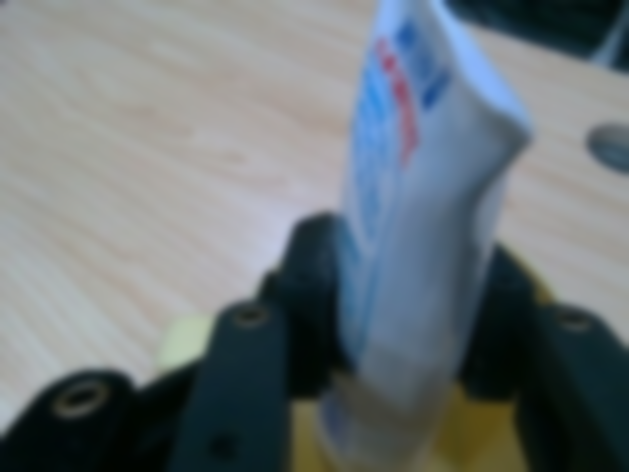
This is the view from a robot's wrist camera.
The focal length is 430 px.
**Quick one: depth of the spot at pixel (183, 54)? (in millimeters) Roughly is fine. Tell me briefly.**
It's 371 millimetres away.

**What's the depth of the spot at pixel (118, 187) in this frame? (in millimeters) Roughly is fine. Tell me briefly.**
287 millimetres or so.

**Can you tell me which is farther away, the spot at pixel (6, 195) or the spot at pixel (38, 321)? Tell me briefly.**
That's the spot at pixel (6, 195).

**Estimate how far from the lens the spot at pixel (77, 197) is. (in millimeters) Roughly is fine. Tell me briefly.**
The camera is 285 millimetres from the spot at pixel (77, 197).

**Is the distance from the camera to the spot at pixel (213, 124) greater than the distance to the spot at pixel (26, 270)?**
yes

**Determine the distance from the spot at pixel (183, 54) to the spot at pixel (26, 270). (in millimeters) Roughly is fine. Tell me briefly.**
I get 215 millimetres.

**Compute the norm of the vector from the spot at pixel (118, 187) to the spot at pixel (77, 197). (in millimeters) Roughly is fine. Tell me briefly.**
About 26 millimetres, straight-line.

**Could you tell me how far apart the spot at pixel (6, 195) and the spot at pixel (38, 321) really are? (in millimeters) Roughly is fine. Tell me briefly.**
It comes to 104 millimetres.

